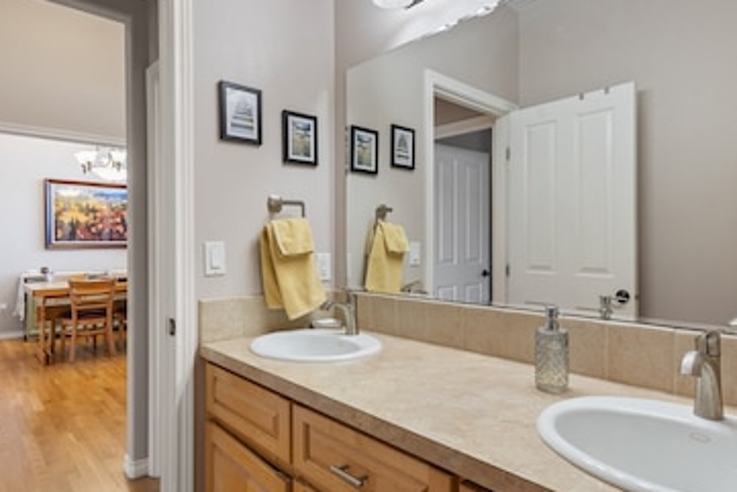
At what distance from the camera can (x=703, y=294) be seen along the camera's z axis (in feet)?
3.42

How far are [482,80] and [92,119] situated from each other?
157 inches

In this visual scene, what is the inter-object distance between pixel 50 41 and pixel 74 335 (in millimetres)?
2773

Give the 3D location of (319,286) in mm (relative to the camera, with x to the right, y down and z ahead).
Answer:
(-175, 158, 1932)

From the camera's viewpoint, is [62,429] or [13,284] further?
[13,284]

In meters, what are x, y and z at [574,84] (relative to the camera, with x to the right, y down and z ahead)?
(0.56, -0.43, 1.29)

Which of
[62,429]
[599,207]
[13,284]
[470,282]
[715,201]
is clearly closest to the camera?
[715,201]

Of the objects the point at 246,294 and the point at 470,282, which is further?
the point at 246,294

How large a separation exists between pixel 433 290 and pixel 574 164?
65 centimetres

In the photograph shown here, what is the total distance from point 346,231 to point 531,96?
954 millimetres

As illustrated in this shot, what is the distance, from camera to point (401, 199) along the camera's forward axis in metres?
1.88

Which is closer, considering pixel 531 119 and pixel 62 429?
pixel 531 119

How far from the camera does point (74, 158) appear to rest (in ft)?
22.3

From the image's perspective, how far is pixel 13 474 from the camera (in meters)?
2.64

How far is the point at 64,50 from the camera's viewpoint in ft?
12.9

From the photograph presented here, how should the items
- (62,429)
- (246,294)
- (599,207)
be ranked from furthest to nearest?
(62,429)
(246,294)
(599,207)

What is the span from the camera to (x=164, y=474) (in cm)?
171

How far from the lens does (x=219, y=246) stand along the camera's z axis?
5.83 ft

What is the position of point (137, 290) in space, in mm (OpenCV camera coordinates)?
(-1160, 231, 2653)

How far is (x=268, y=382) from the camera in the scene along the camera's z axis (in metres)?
1.30

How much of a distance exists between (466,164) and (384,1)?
2.23ft

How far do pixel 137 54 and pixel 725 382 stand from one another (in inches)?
108

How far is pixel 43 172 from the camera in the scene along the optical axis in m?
6.69
